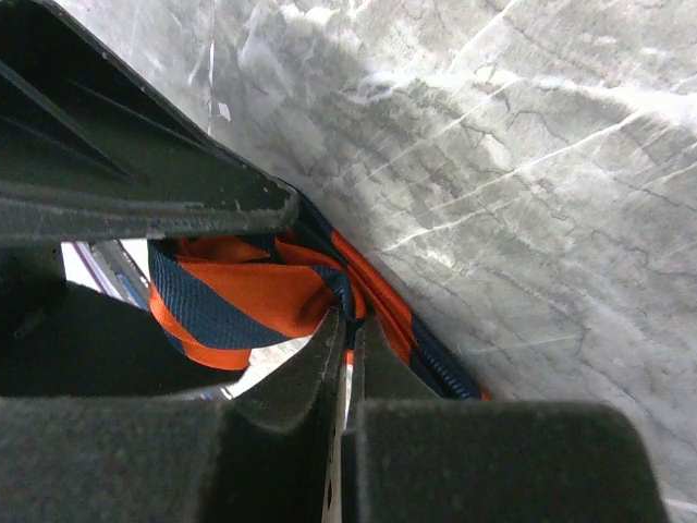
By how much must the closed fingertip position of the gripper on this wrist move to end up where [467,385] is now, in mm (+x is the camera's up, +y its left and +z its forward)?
(-16, -30, -23)

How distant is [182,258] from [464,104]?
0.089 metres

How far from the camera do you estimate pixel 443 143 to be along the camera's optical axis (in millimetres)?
100

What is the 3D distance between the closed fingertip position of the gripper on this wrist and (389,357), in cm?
5.0

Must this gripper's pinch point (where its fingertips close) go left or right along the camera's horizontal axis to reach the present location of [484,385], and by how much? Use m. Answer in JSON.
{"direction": "right", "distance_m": 0.035}

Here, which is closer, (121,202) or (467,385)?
(121,202)

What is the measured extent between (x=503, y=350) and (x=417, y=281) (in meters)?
0.029

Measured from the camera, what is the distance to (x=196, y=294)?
13.5cm

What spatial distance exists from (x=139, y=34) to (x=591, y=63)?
0.176 m

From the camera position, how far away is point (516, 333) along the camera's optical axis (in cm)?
11.0

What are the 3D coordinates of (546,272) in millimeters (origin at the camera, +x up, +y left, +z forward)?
(-2, -41, 95)

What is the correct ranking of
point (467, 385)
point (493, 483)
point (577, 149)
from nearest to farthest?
1. point (493, 483)
2. point (577, 149)
3. point (467, 385)

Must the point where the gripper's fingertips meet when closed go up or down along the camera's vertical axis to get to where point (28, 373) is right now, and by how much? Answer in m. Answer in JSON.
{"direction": "down", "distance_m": 0.019}

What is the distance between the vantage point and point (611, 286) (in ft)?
0.280

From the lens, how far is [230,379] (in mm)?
182

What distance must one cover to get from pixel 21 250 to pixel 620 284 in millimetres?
174

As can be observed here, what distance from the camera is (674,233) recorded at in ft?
0.238

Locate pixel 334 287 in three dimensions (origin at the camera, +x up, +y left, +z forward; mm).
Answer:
(-8, 4, 141)

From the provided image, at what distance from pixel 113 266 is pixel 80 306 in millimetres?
313

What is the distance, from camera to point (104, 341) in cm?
17.6

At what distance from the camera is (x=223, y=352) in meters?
0.148

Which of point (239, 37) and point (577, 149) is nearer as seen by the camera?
point (577, 149)

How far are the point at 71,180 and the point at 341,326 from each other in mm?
71

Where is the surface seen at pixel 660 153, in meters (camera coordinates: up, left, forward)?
(0.017, -0.048, 0.069)

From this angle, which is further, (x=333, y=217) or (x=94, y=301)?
(x=94, y=301)

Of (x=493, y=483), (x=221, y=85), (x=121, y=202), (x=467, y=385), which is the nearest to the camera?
(x=493, y=483)

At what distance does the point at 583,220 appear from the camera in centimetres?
8.4
